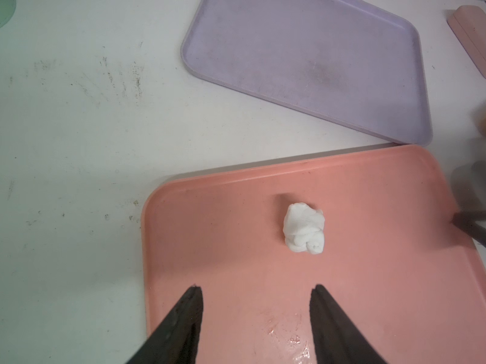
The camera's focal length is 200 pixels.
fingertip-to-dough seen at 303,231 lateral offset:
Right 46 mm.
